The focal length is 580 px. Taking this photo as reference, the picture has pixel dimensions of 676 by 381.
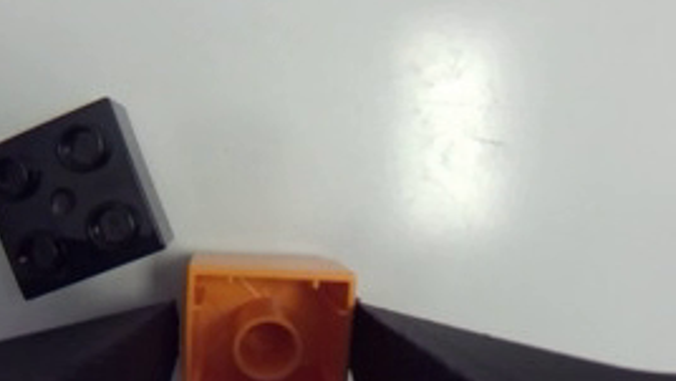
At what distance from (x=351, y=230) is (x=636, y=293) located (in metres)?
0.09

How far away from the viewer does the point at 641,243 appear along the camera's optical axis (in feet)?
0.48

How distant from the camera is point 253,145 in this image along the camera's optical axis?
126mm

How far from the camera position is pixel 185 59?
0.403 feet

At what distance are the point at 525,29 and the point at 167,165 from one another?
95mm

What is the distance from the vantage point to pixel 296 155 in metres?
0.13

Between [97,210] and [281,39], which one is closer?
[97,210]

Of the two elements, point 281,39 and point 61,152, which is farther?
point 281,39

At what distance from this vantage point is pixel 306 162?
12.9cm

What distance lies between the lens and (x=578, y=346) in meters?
0.14

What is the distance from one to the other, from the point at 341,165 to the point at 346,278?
0.084 feet

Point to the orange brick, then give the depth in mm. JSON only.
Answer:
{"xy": [271, 359], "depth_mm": 125}

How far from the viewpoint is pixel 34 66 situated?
116mm

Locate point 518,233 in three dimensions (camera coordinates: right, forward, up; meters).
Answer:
(0.045, 0.139, -0.011)

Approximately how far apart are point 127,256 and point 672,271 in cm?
14.9

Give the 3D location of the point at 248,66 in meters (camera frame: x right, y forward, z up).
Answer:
(-0.020, 0.126, 0.028)

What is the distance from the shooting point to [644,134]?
5.78 inches
